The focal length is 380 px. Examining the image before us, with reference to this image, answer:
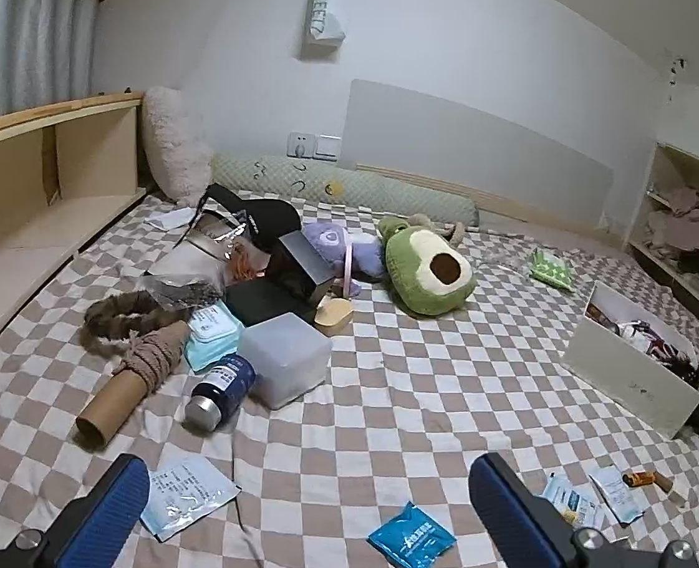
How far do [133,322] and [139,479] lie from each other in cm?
38.4

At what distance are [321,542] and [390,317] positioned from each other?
1.445 ft

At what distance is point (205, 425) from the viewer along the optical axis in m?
0.369

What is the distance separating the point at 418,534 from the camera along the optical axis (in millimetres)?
303

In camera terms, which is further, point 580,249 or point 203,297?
point 580,249

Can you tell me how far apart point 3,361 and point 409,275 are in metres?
0.663

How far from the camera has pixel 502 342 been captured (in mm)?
680

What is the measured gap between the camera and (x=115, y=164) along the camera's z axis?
33.19 inches

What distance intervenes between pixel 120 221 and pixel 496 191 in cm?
126.4

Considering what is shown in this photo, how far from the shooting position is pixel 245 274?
0.614 metres

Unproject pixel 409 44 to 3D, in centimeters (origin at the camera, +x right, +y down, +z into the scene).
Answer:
(22.0, -81.3, 109.9)

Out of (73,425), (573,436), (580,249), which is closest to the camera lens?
(73,425)

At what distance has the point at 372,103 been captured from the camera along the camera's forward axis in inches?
46.93

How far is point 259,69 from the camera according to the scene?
3.588 ft

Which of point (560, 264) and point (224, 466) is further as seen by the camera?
point (560, 264)

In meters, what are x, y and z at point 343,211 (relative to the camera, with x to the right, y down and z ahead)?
(-0.014, -0.215, 1.115)

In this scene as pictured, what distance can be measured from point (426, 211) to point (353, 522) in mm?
1055

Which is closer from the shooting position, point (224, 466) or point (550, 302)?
point (224, 466)

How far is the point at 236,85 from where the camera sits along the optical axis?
1108mm

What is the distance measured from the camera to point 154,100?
80.0 centimetres

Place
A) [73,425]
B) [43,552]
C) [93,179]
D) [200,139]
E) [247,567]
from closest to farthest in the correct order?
[43,552]
[247,567]
[73,425]
[93,179]
[200,139]

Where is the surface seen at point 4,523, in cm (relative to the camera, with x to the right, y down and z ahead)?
(-30.6, 20.0, 18.2)

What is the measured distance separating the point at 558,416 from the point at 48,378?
0.734 meters
